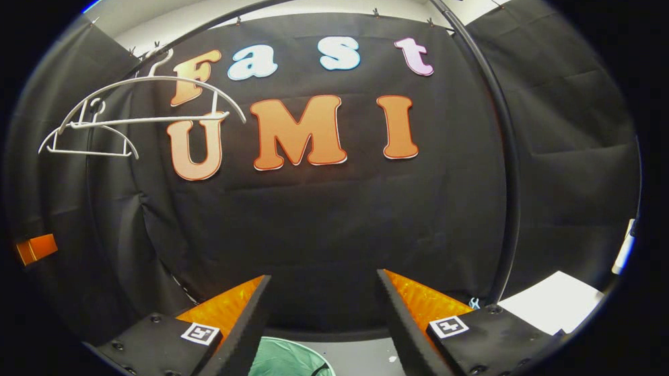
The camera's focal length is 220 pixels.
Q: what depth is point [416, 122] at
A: 0.887 metres
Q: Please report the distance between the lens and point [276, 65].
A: 0.834 metres
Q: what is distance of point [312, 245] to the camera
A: 0.892 metres
